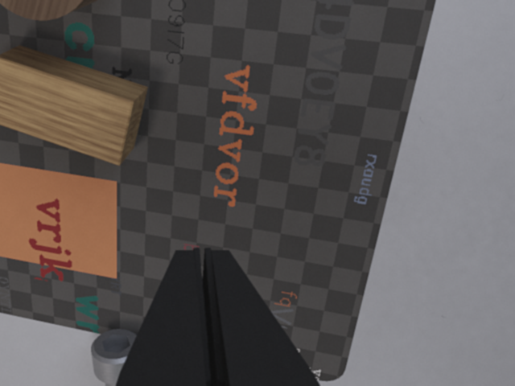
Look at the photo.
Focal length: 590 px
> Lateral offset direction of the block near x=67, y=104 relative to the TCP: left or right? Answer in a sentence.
Relative to the end effector, the block near x=67, y=104 falls on the left.
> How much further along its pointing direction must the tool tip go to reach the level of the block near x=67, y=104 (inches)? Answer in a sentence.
Along where the gripper points, the separation between its tips and the block near x=67, y=104 is 6.2 in.
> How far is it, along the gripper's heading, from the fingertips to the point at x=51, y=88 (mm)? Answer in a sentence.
Depth-wise, along the approach, the point at x=51, y=88 lies in front of the fingers by 160 mm.
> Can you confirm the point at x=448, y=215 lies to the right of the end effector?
yes
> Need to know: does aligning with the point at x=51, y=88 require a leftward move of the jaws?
yes
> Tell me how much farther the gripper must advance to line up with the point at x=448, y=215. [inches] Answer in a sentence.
The axial distance from the jaws to the point at x=448, y=215 is 4.8 in.
